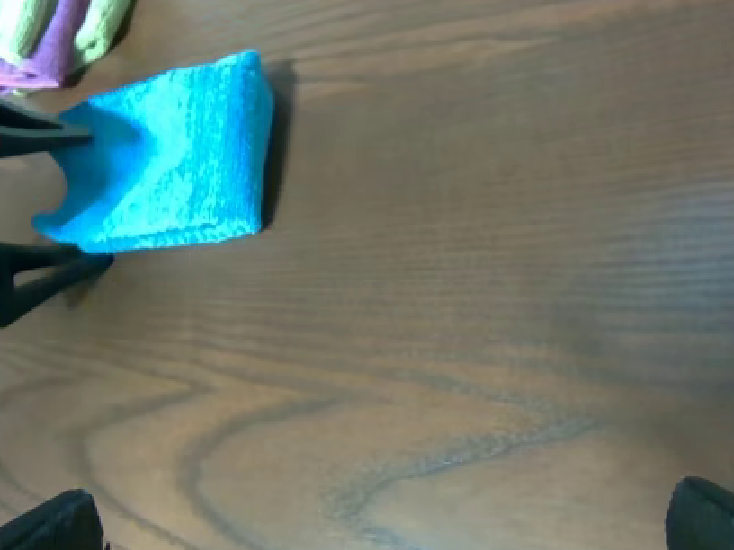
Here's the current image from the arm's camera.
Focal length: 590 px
open gripper how much for the cloth near (166, 173)?
The physical width of the cloth near (166, 173) comes out to 3.9 inches.

The cloth near (166, 173) — depth?
The cloth near (166, 173) appears at a camera distance of 13.0 inches.

